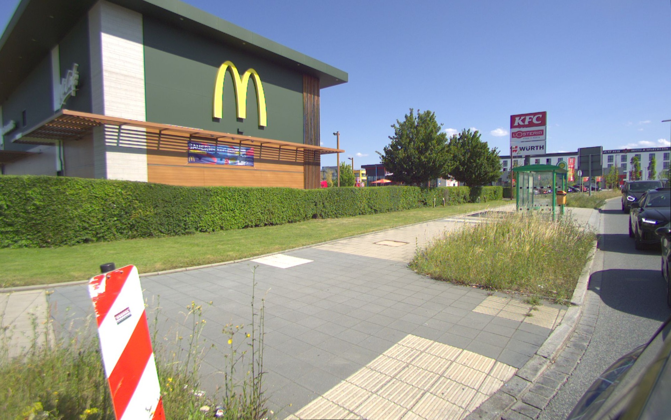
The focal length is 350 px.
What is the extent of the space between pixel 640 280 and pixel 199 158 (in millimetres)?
16741

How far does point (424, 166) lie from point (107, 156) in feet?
59.0

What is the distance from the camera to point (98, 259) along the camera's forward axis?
6.98m

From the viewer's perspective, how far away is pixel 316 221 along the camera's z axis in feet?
46.9

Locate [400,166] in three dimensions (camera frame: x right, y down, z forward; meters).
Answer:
(4.65, -2.56, 23.25)

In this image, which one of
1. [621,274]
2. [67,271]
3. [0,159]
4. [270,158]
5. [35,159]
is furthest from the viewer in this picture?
[0,159]

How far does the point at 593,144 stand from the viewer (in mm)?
42577

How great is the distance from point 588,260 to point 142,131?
16314 millimetres

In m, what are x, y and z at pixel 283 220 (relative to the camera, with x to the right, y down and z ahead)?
(-1.84, 0.56, 13.60)

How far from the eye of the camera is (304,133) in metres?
22.8

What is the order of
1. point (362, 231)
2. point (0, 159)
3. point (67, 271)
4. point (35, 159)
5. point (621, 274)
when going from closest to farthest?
1. point (67, 271)
2. point (621, 274)
3. point (362, 231)
4. point (35, 159)
5. point (0, 159)

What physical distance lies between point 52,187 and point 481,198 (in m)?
29.9

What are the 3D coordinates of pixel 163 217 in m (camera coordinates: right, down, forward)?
(-4.97, 0.32, 10.28)

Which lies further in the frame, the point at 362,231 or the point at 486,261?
the point at 362,231

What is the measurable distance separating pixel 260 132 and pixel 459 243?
15144 millimetres

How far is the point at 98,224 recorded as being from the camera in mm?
9152

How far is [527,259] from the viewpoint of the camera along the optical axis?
6.56 metres

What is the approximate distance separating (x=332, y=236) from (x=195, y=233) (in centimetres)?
432

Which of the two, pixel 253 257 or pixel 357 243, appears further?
pixel 357 243

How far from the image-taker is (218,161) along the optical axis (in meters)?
18.0

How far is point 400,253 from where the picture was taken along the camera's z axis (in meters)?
8.12

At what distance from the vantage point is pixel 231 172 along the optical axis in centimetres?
1867

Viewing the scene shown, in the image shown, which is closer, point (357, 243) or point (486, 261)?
point (486, 261)
